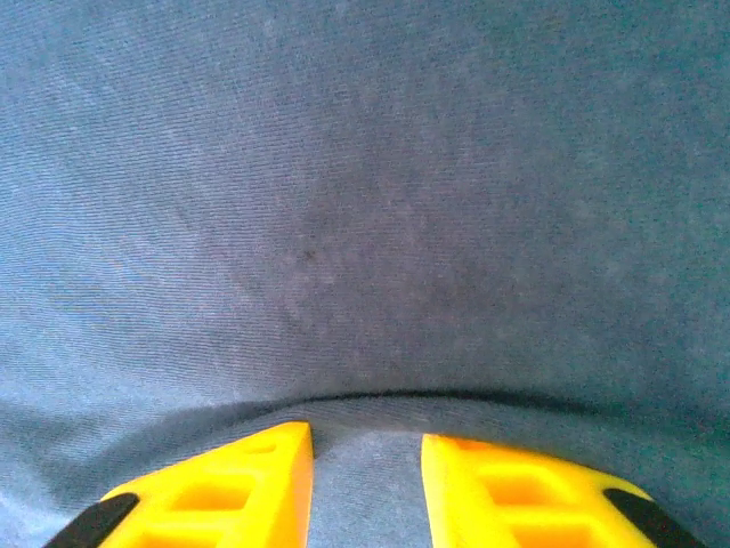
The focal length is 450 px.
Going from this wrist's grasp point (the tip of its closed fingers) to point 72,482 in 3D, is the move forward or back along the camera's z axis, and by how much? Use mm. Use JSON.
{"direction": "forward", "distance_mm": 19}

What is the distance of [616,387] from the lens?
7.6 centimetres

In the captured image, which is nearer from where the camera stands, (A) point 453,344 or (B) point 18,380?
(A) point 453,344

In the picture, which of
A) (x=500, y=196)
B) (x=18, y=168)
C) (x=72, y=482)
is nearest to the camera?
(x=500, y=196)

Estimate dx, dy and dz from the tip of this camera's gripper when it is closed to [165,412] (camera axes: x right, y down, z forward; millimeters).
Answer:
(-45, -4, 7)

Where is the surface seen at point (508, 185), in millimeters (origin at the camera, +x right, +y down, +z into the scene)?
(22, -13, 67)

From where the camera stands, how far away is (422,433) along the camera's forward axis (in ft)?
0.269

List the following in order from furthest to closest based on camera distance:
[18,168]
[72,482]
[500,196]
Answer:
1. [72,482]
2. [18,168]
3. [500,196]

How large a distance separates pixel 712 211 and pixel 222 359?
0.275 ft

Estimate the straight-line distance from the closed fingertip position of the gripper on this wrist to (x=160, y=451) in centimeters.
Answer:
4.9

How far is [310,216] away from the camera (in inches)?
2.99

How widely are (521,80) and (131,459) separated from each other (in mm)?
113

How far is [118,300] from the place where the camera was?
9.3cm

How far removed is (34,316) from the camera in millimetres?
99

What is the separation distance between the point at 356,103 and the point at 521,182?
28mm

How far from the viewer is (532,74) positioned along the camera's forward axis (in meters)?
0.061

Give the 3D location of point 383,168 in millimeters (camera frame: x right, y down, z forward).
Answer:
(4, -17, 71)

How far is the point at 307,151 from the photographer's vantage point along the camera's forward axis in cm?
7.3

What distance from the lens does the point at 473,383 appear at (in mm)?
82

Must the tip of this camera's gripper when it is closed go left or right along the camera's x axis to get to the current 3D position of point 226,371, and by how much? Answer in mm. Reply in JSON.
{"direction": "left", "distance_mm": 28}

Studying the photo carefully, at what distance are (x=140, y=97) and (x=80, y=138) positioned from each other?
0.017 metres

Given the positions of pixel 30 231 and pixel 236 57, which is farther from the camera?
pixel 30 231

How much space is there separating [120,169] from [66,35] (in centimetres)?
2.5

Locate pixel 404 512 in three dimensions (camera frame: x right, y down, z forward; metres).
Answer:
(0.009, 0.049, 0.093)

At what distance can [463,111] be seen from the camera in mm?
65

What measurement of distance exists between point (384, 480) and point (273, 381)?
0.100 feet

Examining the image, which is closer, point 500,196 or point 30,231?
point 500,196
